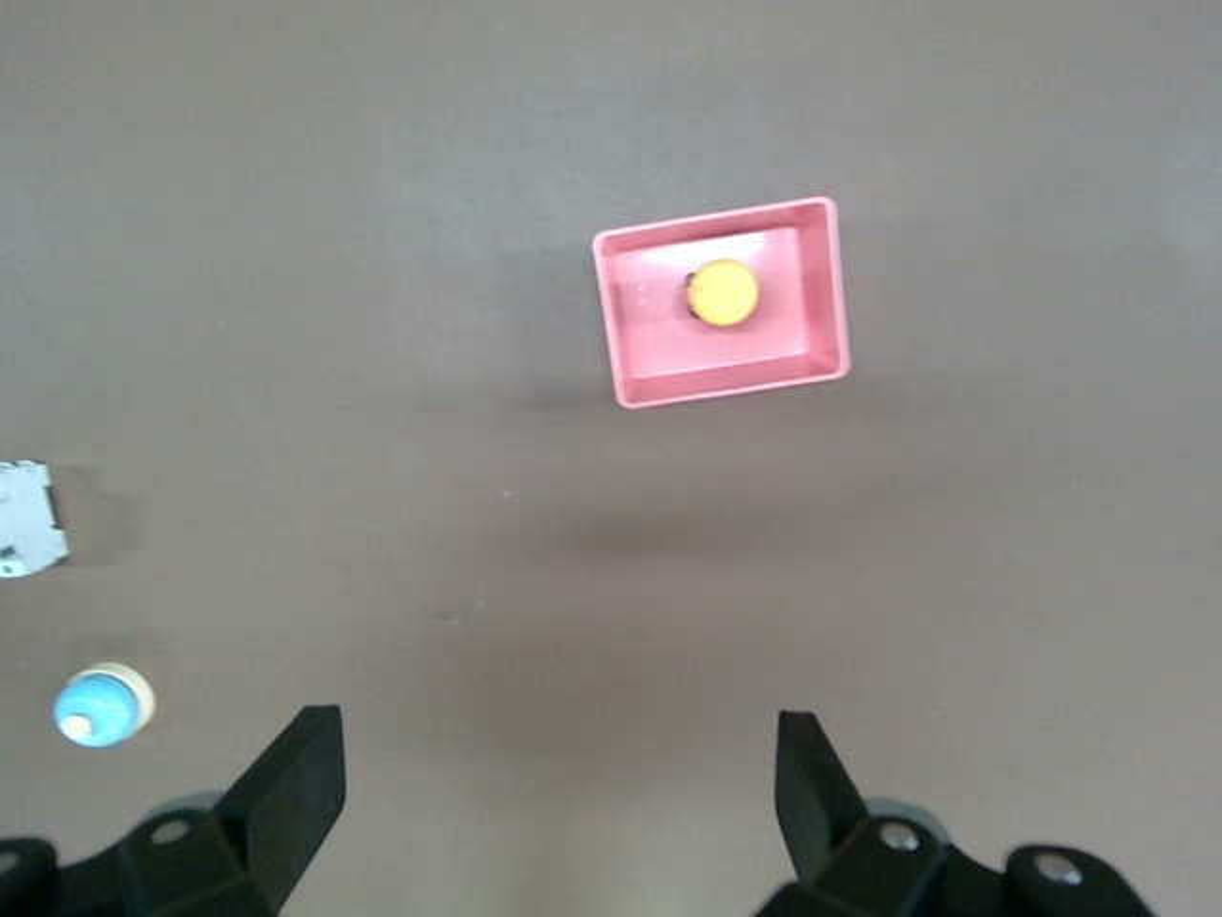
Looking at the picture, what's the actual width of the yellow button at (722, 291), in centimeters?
4.2 cm
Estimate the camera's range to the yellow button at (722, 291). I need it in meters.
0.437 m
